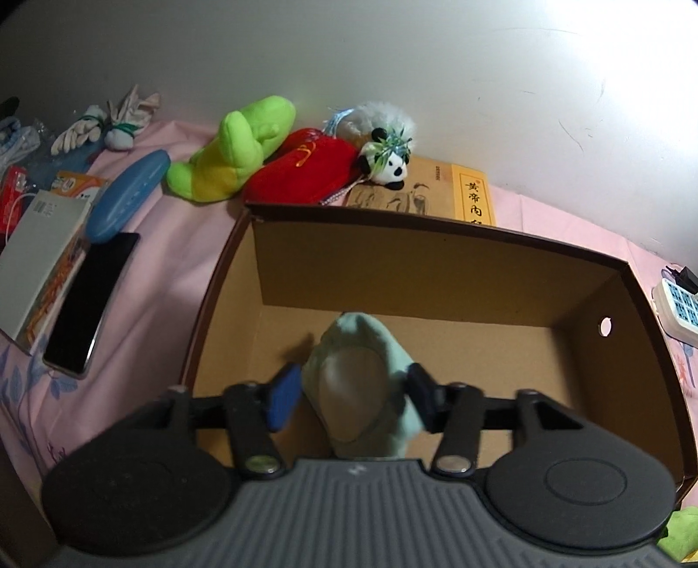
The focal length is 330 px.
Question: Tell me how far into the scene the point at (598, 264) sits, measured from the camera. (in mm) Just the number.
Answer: 225

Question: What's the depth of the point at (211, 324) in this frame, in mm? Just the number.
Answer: 150

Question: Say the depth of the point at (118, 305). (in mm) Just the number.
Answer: 255

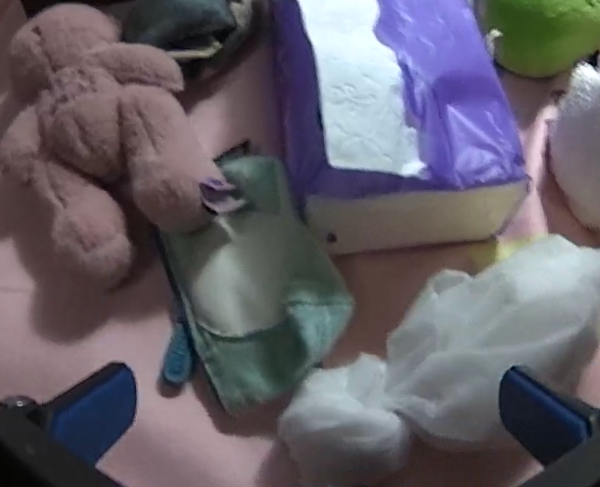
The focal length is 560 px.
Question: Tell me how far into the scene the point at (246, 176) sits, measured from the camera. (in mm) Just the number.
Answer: 248

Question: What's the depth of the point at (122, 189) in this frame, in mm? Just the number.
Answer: 267

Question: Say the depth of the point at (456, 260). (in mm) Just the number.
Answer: 261

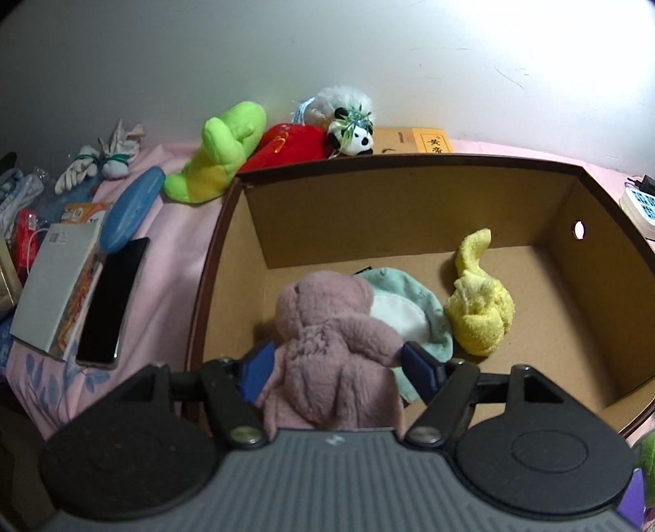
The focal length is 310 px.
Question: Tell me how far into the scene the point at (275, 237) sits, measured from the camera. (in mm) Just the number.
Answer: 259

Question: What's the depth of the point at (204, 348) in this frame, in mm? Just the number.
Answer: 132

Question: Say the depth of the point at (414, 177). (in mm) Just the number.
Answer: 226

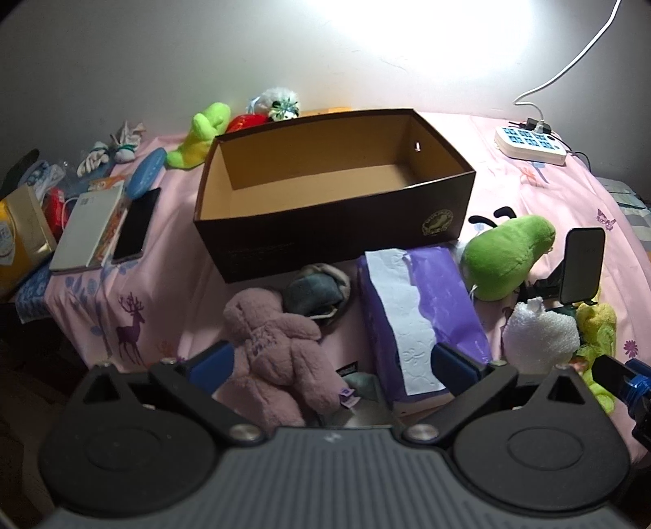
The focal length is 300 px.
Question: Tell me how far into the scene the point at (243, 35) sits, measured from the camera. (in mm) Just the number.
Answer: 501

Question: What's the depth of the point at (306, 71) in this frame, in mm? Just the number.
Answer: 587

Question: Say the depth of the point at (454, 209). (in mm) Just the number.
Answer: 348

